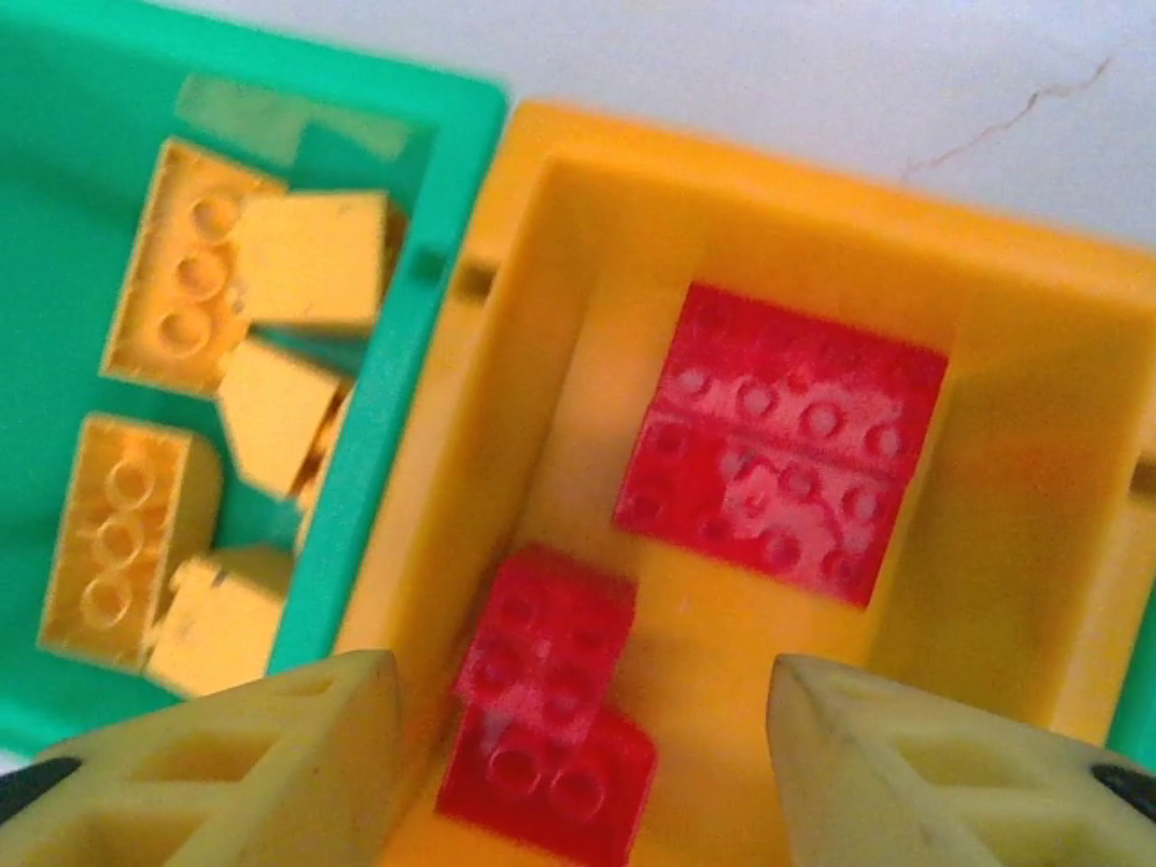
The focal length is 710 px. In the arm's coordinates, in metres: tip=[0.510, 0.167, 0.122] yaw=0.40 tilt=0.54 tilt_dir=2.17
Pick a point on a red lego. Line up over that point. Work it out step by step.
Red lego: at (571, 802)
Going straight down, the gripper lands at: (615, 607)
Gap right in the image: about -0.011 m
Gap up in the image: about -0.049 m
Image right, in the arm's axes = (cos(yaw), sin(yaw)) = (cos(0.40), sin(0.40)) = (0.921, 0.389)
Image up, in the arm's axes = (-sin(yaw), cos(yaw)) = (-0.389, 0.921)
Move = gap right * image right + gap up * image up = -0.011 * (0.921, 0.389) + (-0.049) * (-0.389, 0.921) = (0.009, -0.049) m
Target = tip + move = (0.510, 0.167) + (0.009, -0.049) = (0.519, 0.118) m
Distance to move = sqrt(0.009^2 + (-0.049)^2) = 0.050 m
Lined up already (within 0.02 m)? 0.050 >= 0.02, so no
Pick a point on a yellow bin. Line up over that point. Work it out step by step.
Yellow bin: at (1005, 609)
Going straight down, the gripper lands at: (615, 607)
Gap right in the image: about 0.071 m
Gap up in the image: about 0.005 m
Image right, in the arm's axes = (cos(yaw), sin(yaw)) = (cos(0.40), sin(0.40)) = (0.921, 0.389)
Image up, in the arm's axes = (-sin(yaw), cos(yaw)) = (-0.389, 0.921)
Move = gap right * image right + gap up * image up = 0.071 * (0.921, 0.389) + 0.005 * (-0.389, 0.921) = (0.063, 0.032) m
Target = tip + move = (0.510, 0.167) + (0.063, 0.032) = (0.573, 0.199) m
Distance to move = sqrt(0.063^2 + 0.032^2) = 0.071 m
Lined up already (within 0.02 m)? 0.071 >= 0.02, so no
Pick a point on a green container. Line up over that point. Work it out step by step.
Green container: at (102, 76)
Going straight down, the gripper lands at: (615, 607)
Gap right in the image: about -0.109 m
Gap up in the image: about 0.114 m
Image right, in the arm's axes = (cos(yaw), sin(yaw)) = (cos(0.40), sin(0.40)) = (0.921, 0.389)
Image up, in the arm's axes = (-sin(yaw), cos(yaw)) = (-0.389, 0.921)
Move = gap right * image right + gap up * image up = -0.109 * (0.921, 0.389) + 0.114 * (-0.389, 0.921) = (-0.145, 0.063) m
Target = tip + move = (0.510, 0.167) + (-0.145, 0.063) = (0.365, 0.230) m
Distance to move = sqrt((-0.145)^2 + 0.063^2) = 0.158 m
Lined up already (within 0.02 m)? 0.158 >= 0.02, so no
